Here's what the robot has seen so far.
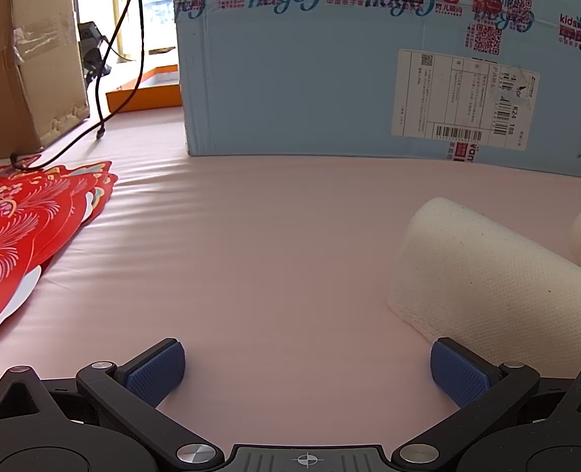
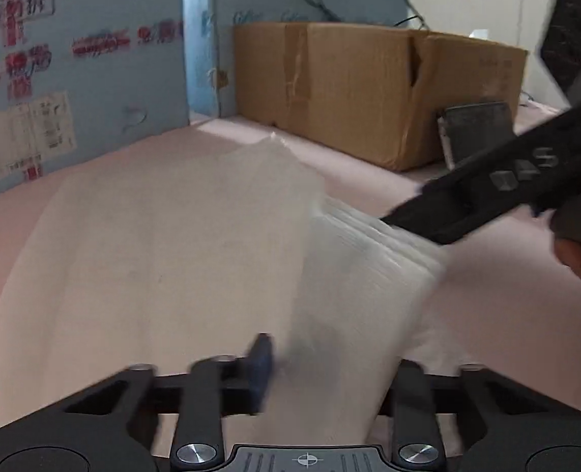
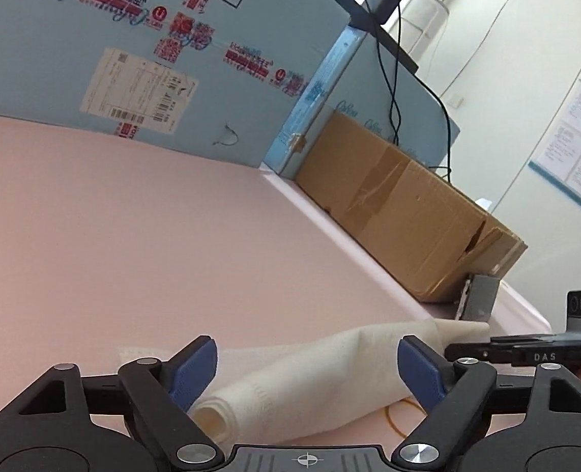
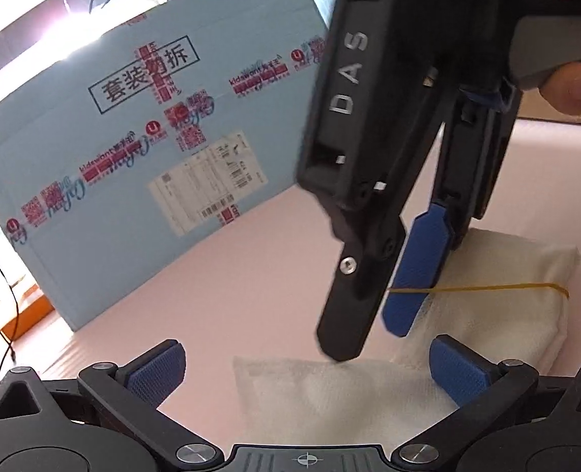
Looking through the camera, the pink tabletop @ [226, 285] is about 12.8 in away.
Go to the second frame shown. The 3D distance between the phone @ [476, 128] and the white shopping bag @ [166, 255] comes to 12.5 in.
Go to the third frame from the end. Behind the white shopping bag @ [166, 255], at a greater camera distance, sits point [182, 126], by 10.4 in.
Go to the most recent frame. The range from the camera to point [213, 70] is 16.4 in.
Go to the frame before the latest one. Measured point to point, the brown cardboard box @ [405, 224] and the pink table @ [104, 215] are 14.5 in apart.
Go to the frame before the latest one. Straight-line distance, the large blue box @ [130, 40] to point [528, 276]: 86.1 in.
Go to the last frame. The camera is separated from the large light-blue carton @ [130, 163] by 15.8 in.
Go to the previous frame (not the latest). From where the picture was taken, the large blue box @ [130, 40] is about 13.2 in away.
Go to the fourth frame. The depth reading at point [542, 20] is 3.4 in.
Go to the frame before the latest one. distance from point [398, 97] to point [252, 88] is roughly 12.8 in
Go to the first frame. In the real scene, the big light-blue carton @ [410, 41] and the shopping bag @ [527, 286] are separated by 9.0 in, point to point.
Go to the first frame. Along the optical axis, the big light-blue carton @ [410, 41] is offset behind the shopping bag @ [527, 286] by 6.0 in.
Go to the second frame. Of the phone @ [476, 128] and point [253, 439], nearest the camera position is point [253, 439].
